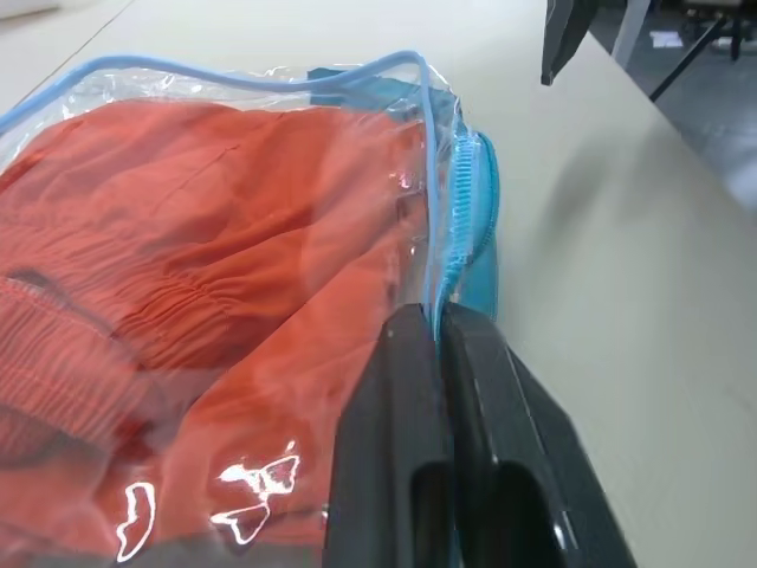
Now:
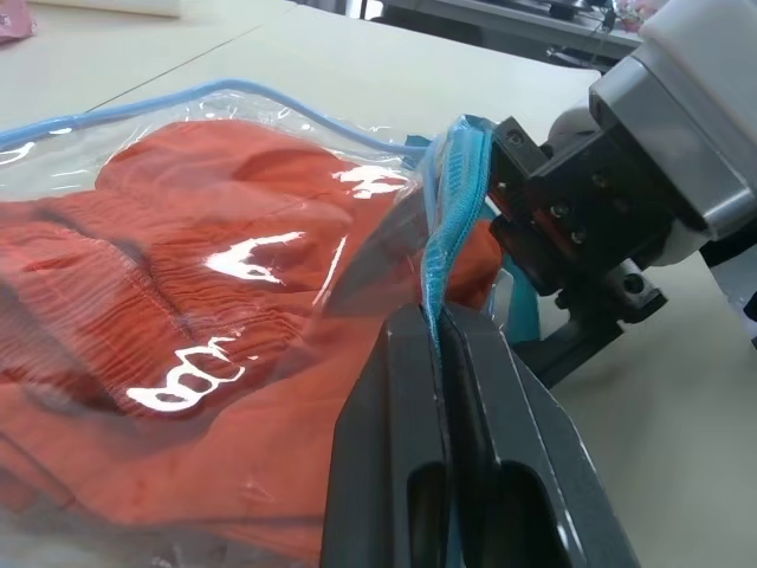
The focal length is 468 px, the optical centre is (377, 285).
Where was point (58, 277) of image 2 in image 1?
out of view
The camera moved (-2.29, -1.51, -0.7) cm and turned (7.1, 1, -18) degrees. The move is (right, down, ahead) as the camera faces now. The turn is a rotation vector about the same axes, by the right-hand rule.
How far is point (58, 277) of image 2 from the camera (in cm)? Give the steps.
Same point in image 1: out of view, so can't triangulate
Depth: about 12.9 cm
